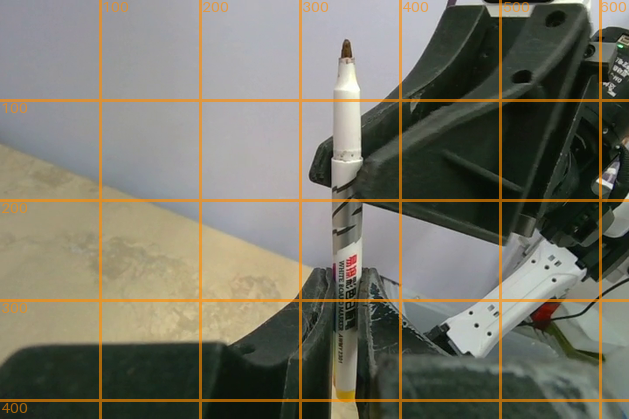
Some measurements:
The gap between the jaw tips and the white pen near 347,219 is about 3.9 centimetres.
